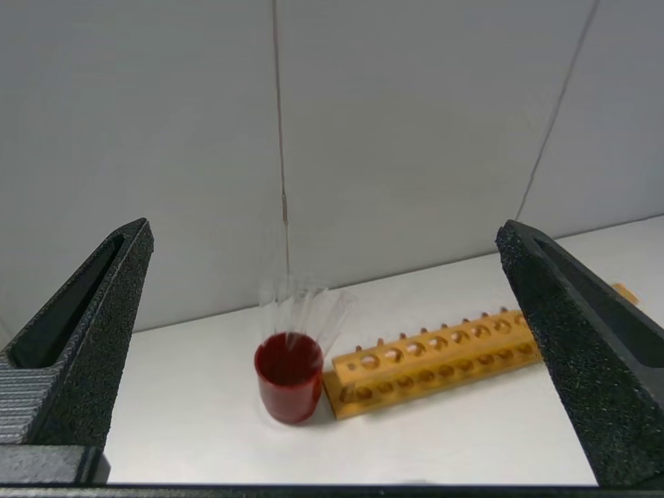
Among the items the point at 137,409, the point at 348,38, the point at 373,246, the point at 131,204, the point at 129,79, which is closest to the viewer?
the point at 129,79

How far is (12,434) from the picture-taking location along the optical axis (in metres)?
0.061

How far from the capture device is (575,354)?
0.311ft

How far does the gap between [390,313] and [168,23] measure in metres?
0.489

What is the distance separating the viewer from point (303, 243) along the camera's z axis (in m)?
0.654

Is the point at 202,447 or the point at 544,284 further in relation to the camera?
the point at 202,447

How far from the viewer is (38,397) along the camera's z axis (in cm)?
6.6

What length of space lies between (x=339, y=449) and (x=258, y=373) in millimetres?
138

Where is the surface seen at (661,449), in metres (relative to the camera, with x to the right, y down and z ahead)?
(0.050, 0.031, 0.073)

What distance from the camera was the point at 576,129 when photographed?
0.682m

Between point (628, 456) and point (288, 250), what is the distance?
58.4 cm

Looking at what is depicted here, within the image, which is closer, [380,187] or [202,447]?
[202,447]

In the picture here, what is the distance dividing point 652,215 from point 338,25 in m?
0.735

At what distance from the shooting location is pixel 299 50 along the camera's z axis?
1.559 feet

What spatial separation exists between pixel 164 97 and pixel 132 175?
10.3cm

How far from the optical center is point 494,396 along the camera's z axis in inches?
23.37

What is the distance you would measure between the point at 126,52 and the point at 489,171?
51.1cm

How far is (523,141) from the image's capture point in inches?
26.06

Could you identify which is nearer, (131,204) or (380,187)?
(131,204)

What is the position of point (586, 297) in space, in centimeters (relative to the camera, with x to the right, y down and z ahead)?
(5.1, 1.0, 9.5)

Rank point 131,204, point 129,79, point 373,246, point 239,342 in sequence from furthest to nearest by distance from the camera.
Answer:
1. point 373,246
2. point 239,342
3. point 131,204
4. point 129,79

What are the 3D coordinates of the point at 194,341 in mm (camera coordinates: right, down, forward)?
(-205, 137, 647)

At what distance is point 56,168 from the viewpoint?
469mm
